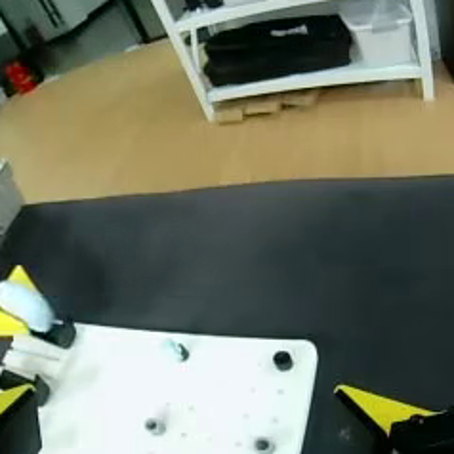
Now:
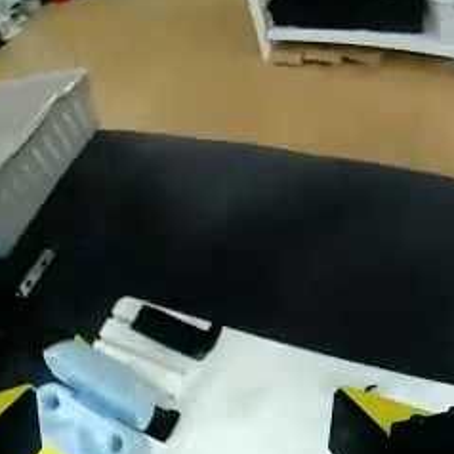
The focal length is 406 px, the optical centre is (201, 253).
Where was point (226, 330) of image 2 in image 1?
[90, 322]
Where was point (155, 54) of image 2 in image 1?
[112, 132]
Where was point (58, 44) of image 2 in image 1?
[25, 135]
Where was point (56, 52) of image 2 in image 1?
[24, 142]
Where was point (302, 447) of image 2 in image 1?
[134, 394]
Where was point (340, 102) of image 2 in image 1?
[282, 146]
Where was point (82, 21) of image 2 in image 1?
[46, 110]
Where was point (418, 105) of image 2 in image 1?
[356, 133]
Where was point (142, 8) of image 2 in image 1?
[98, 90]
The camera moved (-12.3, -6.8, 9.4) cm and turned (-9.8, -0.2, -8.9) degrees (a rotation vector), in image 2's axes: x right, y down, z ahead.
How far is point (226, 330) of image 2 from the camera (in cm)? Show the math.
Same point in image 1: (90, 322)
Lens distortion: too large to triangulate
Depth by eye ≈ 27.5 cm
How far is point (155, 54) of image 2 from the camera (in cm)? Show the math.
Same point in image 1: (112, 132)
Lens distortion: too large to triangulate
Depth by eye ≈ 217.9 cm
